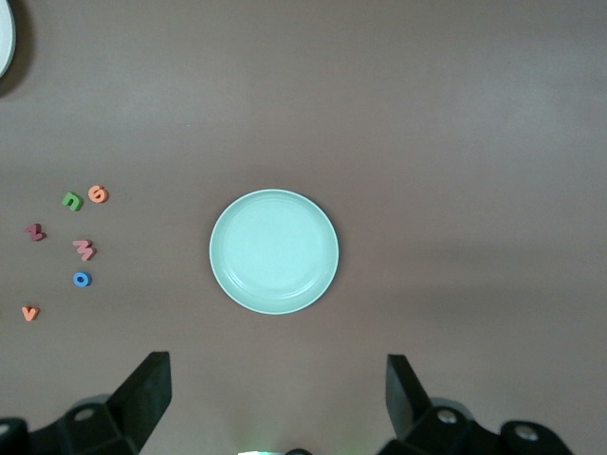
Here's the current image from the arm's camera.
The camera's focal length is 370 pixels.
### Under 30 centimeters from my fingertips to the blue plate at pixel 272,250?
no

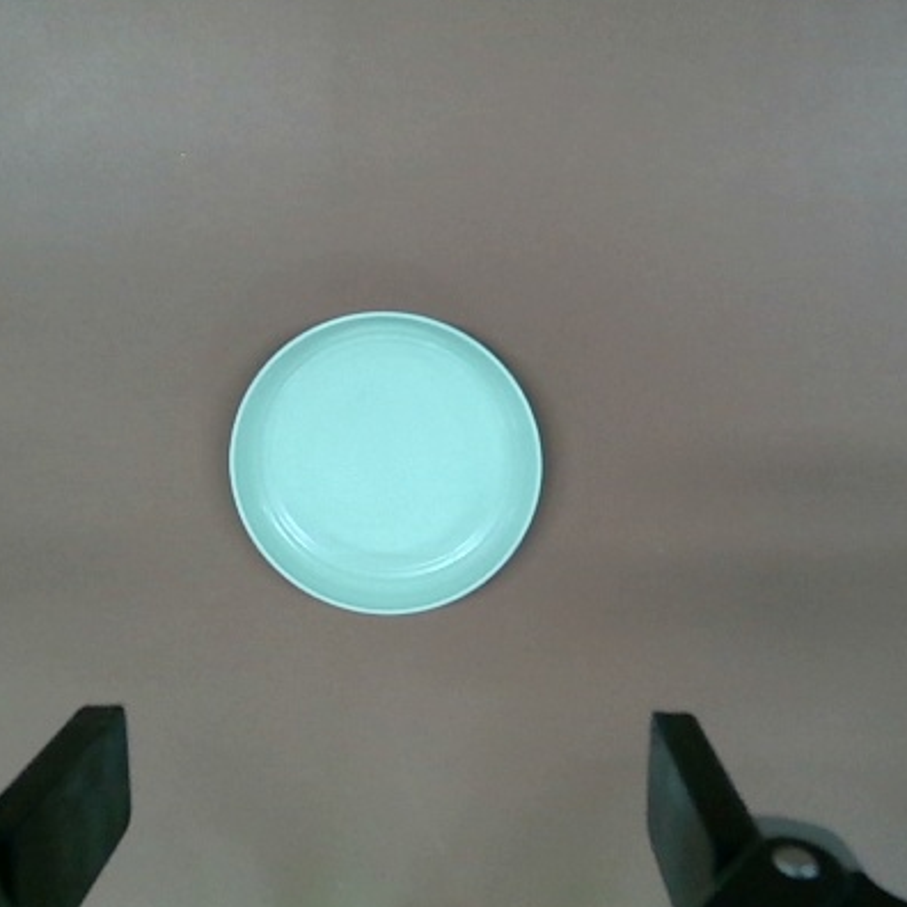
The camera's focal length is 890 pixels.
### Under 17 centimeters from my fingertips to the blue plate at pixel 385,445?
no

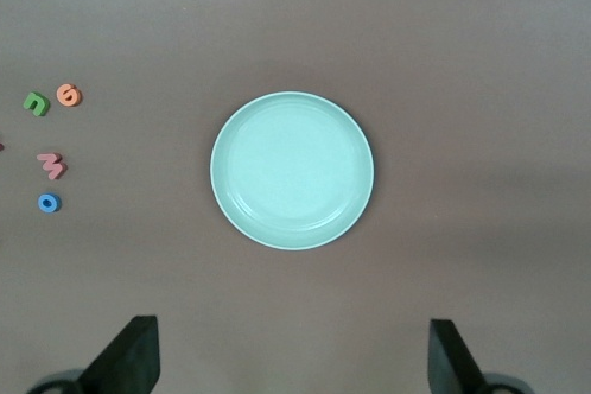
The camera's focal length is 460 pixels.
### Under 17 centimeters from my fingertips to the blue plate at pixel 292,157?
no

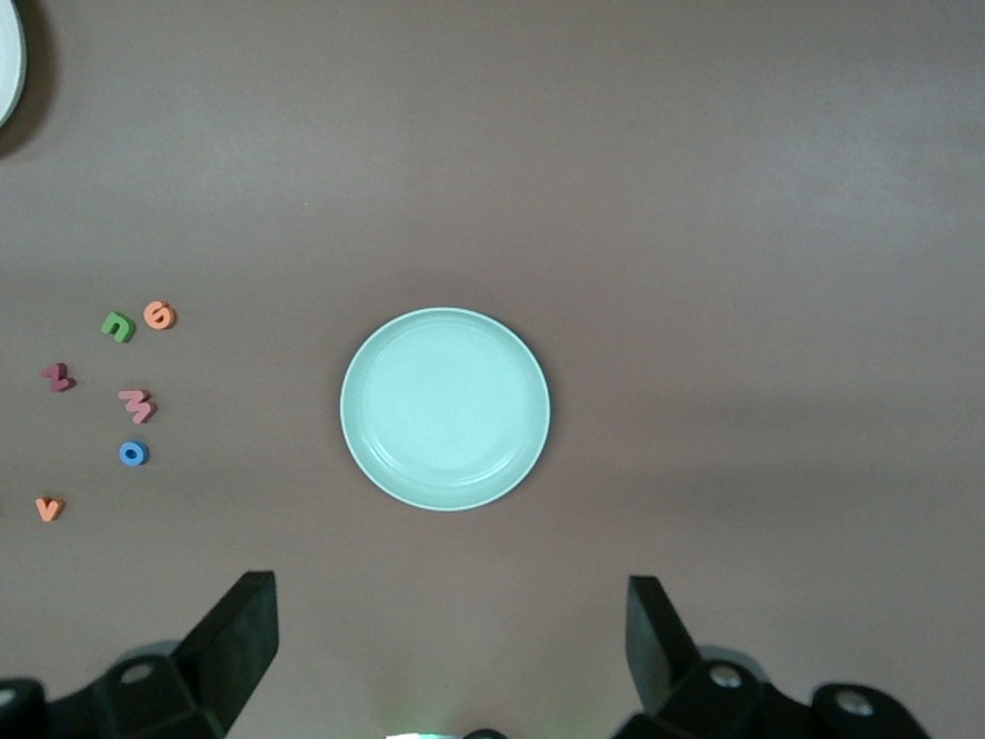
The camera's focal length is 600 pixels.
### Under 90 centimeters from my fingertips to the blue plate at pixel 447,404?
yes

